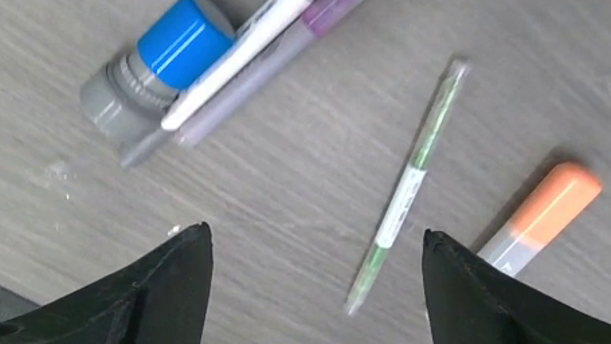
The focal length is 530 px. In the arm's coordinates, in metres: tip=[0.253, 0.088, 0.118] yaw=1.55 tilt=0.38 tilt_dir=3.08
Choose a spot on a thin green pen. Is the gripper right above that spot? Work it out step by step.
Thin green pen: pixel (455, 71)
Going straight down, the gripper lands at: (316, 106)
Offset right in the picture ≈ 0.062 m
Offset up in the picture ≈ 0.018 m
Picture right, in the arm's axes = (cos(yaw), sin(yaw)) = (cos(1.55), sin(1.55)) = (0.021, 1.000)
Picture up, in the arm's axes = (-sin(yaw), cos(yaw)) = (-1.000, 0.021)
Move = offset right × picture right + offset up × picture up = 0.062 × (0.021, 1.000) + 0.018 × (-1.000, 0.021) = (-0.017, 0.062) m
Target = tip + move = (0.253, 0.088) + (-0.017, 0.062) = (0.236, 0.150) m
Distance to move = √((-0.017)² + 0.062²) = 0.064 m
Lined up (within 0.02 m)? 0.064 ≥ 0.02, so no
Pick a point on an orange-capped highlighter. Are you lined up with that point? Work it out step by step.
Orange-capped highlighter: pixel (570, 188)
Going straight down, the gripper lands at: (316, 106)
Offset right in the picture ≈ 0.119 m
Offset up in the picture ≈ -0.034 m
Picture right, in the arm's axes = (cos(yaw), sin(yaw)) = (cos(1.55), sin(1.55)) = (0.021, 1.000)
Picture up, in the arm's axes = (-sin(yaw), cos(yaw)) = (-1.000, 0.021)
Move = offset right × picture right + offset up × picture up = 0.119 × (0.021, 1.000) + (-0.034) × (-1.000, 0.021) = (0.036, 0.118) m
Target = tip + move = (0.253, 0.088) + (0.036, 0.118) = (0.289, 0.206) m
Distance to move = √(0.036² + 0.118²) = 0.123 m
Lined up (within 0.02 m)? 0.123 ≥ 0.02, so no
